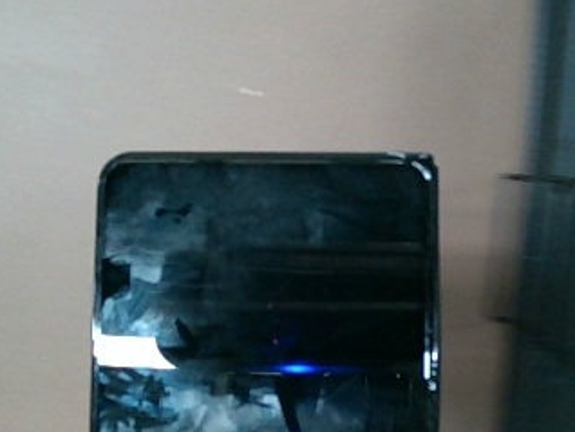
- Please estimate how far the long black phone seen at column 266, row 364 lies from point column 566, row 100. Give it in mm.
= 264
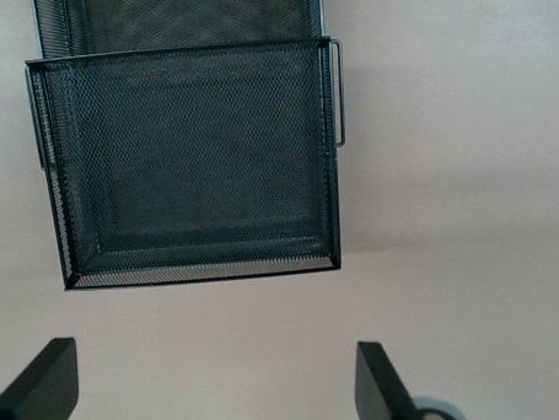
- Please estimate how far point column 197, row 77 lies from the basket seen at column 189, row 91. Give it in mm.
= 17
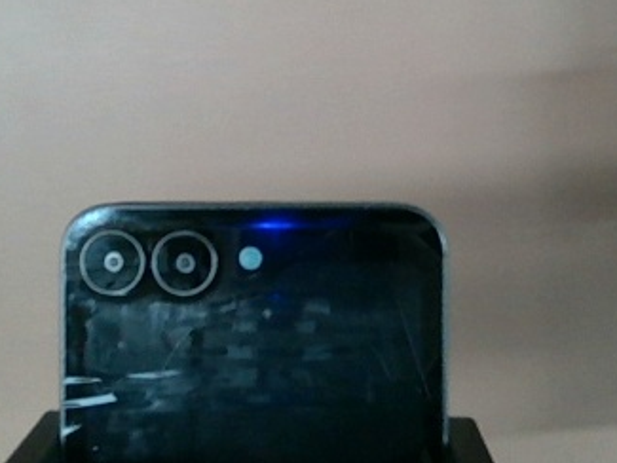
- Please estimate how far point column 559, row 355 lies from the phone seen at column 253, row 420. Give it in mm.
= 341
